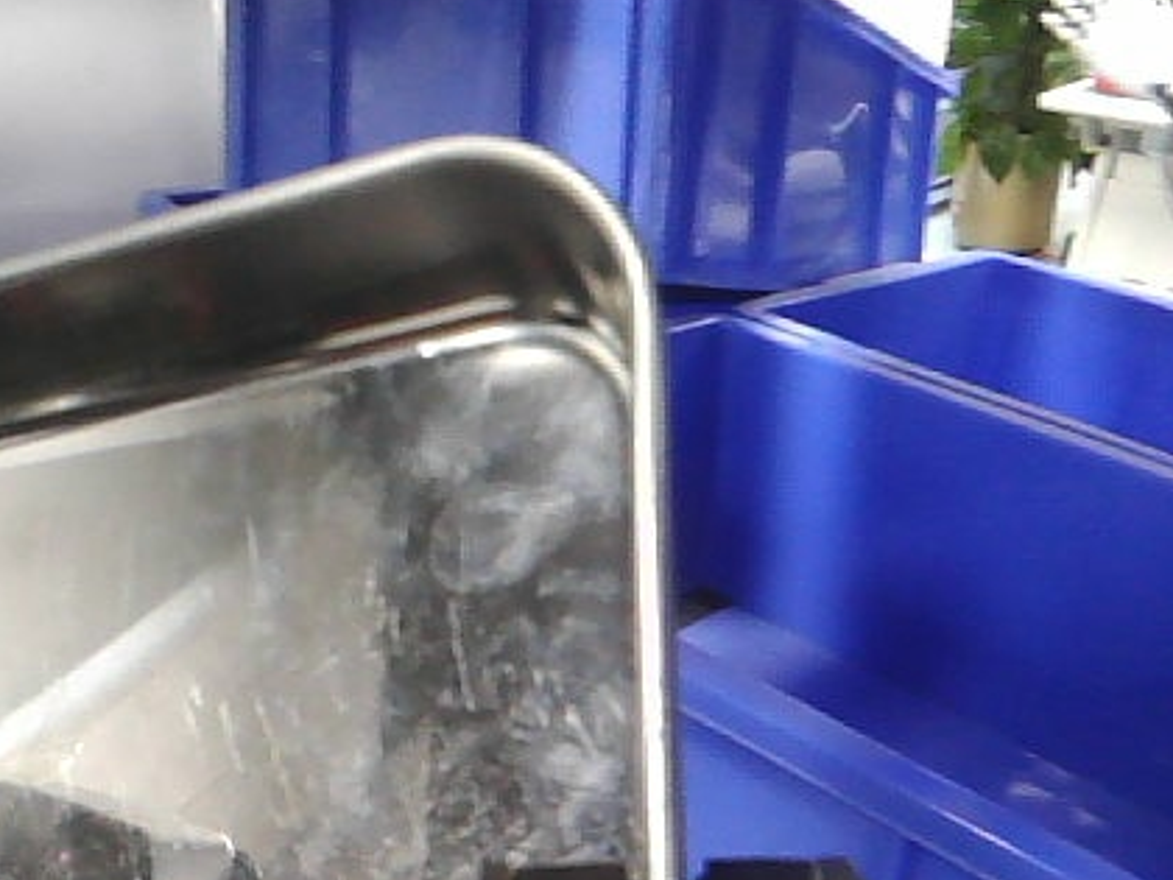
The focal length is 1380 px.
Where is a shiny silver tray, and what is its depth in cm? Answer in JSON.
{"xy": [205, 554], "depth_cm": 19.9}
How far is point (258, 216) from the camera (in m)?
0.19
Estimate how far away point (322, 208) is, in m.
0.18
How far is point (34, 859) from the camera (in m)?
0.19
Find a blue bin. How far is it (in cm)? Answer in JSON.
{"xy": [758, 124], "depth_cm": 76.9}
